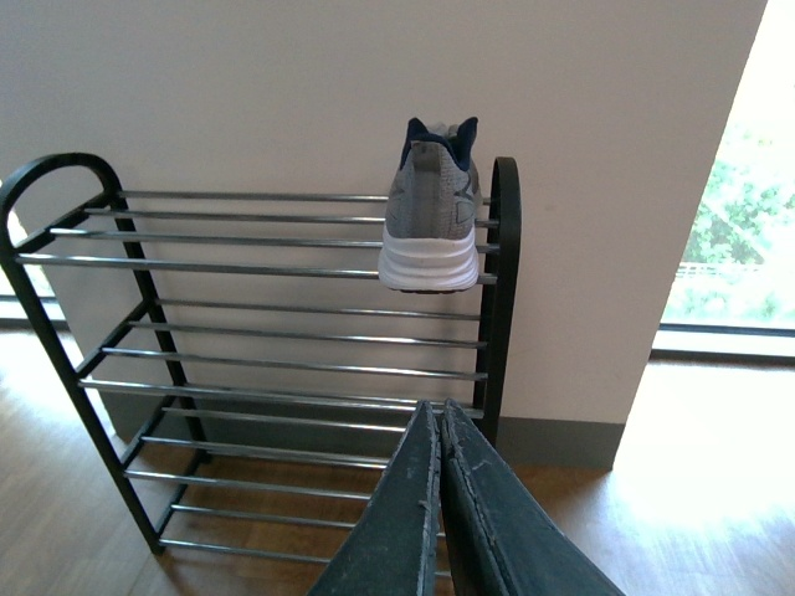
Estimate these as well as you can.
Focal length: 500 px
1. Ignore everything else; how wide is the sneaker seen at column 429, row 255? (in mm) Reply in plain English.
The sneaker seen at column 429, row 255 is roughly 72 mm across.
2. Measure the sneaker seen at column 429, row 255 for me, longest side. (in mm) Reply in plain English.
Tip to tip, the sneaker seen at column 429, row 255 measures about 118 mm.
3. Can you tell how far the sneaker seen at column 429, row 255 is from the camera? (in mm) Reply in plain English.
The sneaker seen at column 429, row 255 is at a depth of 374 mm.
